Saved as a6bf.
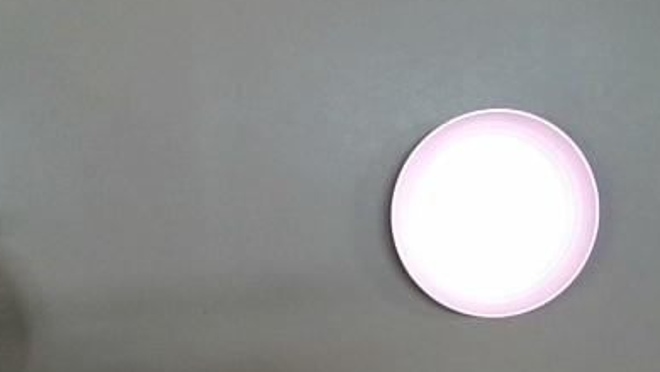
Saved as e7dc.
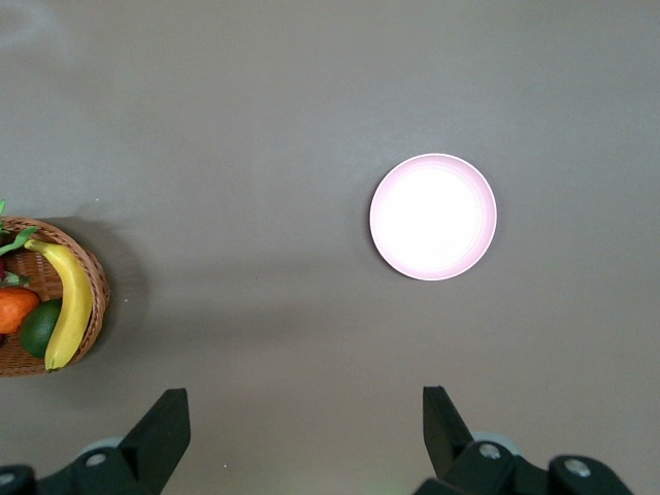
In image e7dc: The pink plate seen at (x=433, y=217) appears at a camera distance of six hundred thirty-three millimetres.
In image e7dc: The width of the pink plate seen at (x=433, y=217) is one hundred ninety-nine millimetres.
